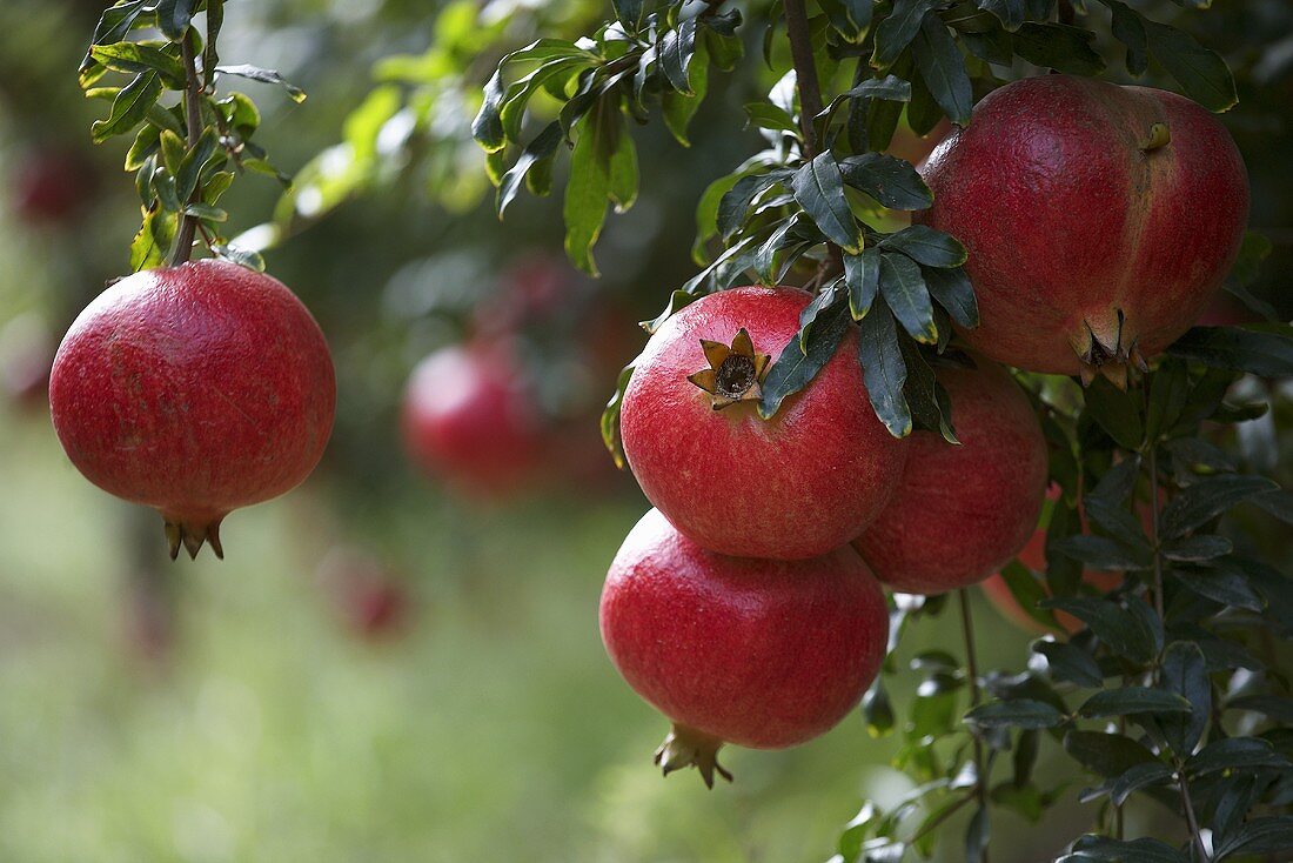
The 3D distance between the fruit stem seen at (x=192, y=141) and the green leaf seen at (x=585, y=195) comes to 14.5 centimeters.
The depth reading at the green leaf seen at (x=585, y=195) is 63.5 centimeters.
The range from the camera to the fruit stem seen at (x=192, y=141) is 54.9 centimeters.
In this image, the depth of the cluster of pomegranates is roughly 52.4 centimeters.
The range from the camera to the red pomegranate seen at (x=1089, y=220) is 51.7 centimeters.
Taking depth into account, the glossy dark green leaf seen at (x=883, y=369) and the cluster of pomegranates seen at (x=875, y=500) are 4.3 centimeters apart.
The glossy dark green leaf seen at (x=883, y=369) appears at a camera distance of 50.3 centimeters.
